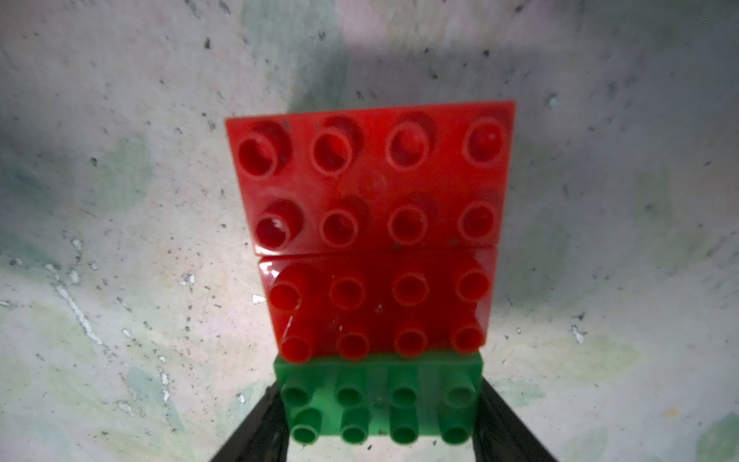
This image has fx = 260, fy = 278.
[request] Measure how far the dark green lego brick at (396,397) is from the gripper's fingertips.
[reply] ~20 millimetres
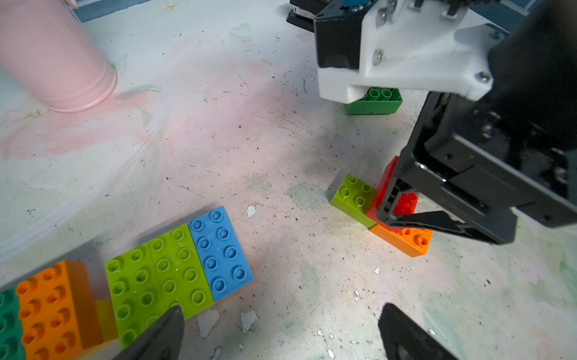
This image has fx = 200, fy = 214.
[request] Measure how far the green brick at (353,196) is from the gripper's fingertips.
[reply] ~134 millimetres
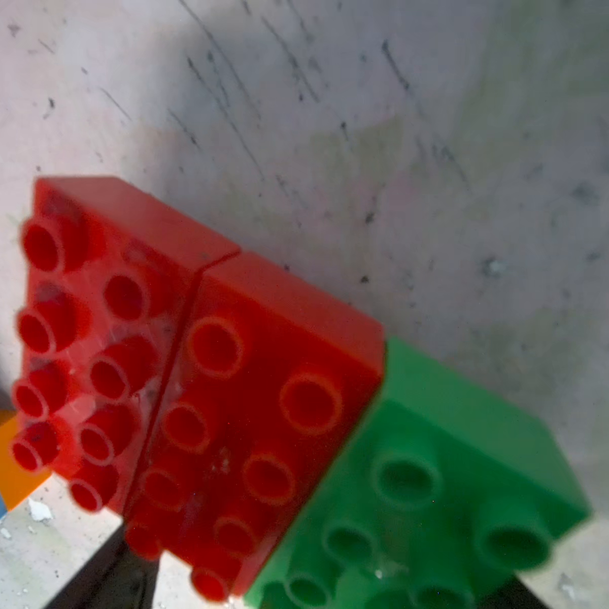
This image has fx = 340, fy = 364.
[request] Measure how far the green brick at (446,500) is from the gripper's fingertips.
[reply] ~57 millimetres
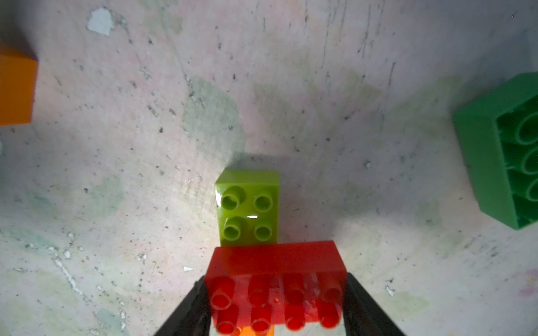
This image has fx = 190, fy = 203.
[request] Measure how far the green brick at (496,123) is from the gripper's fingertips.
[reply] ~119 millimetres
